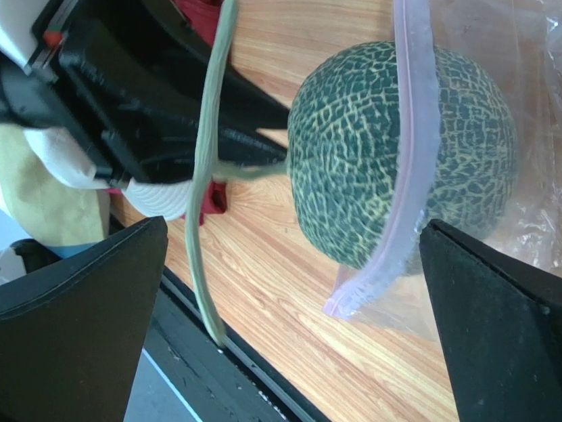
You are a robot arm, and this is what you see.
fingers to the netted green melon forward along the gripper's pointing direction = 0.051m
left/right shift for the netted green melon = 0.022m right
